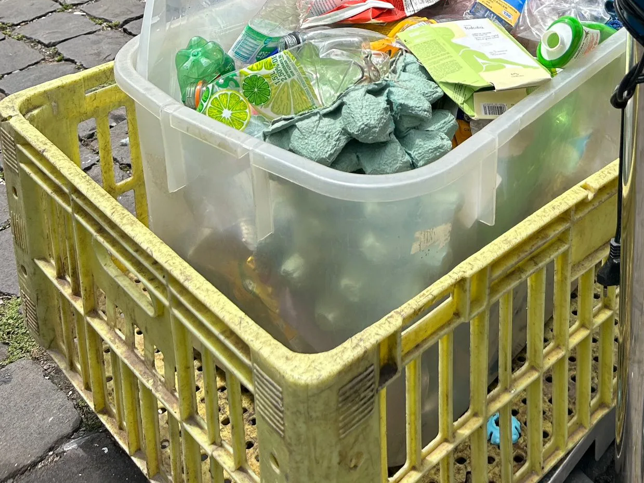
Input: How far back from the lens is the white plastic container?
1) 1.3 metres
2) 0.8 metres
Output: 1
